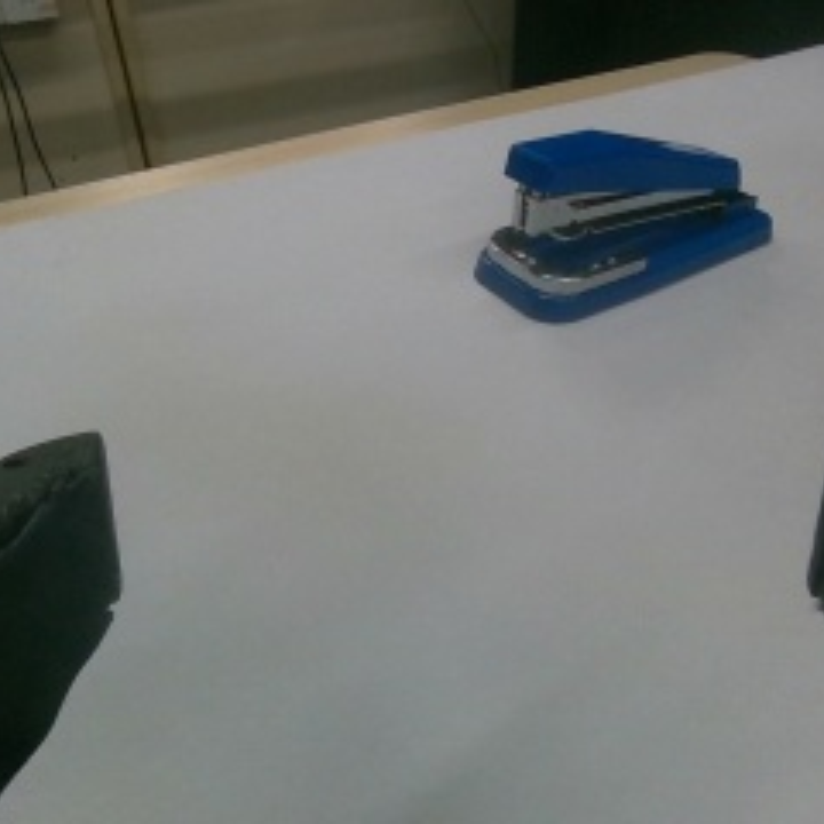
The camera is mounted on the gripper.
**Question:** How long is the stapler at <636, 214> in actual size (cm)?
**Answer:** 11.6

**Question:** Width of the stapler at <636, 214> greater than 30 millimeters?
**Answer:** yes

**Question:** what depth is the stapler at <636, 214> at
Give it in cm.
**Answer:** 30.3

